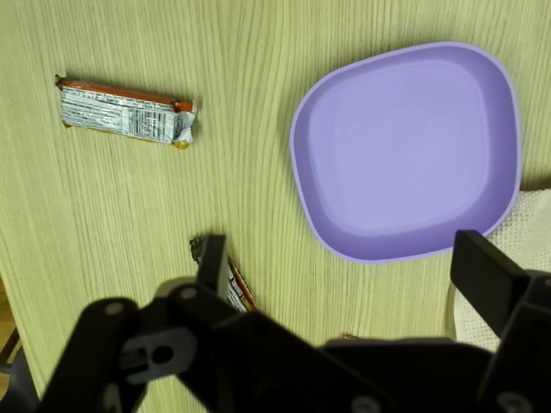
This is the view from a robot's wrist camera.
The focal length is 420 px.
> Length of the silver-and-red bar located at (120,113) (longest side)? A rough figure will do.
Looks like 11 cm.
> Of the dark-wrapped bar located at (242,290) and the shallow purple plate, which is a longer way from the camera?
It would be the dark-wrapped bar.
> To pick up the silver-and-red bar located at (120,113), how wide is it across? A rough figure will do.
I'd say 4 cm.
